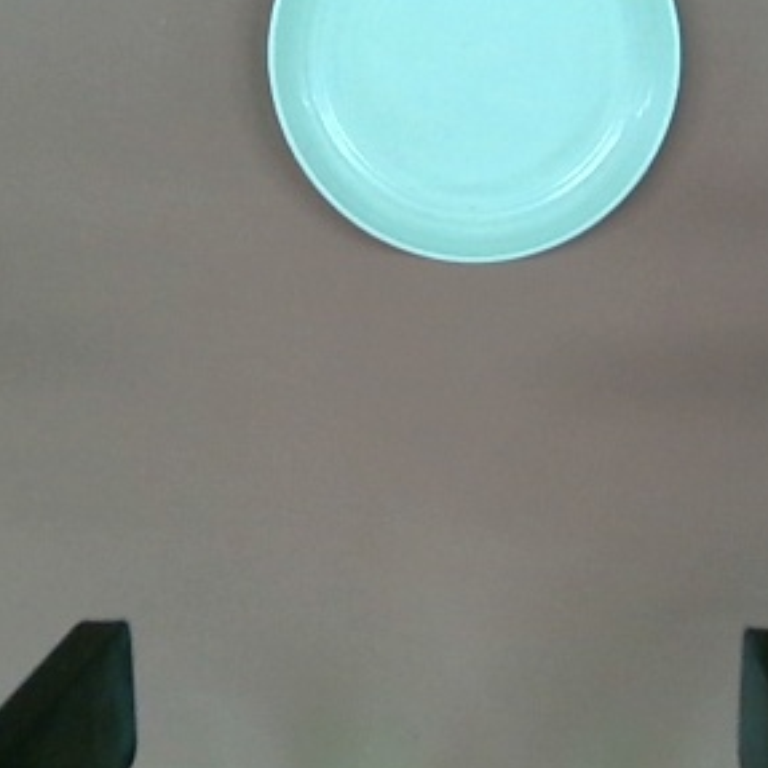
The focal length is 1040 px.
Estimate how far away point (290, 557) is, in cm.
61.1
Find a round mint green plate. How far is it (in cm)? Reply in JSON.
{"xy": [474, 36], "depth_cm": 51.5}
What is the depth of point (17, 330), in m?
0.561
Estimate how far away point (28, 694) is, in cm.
12.7
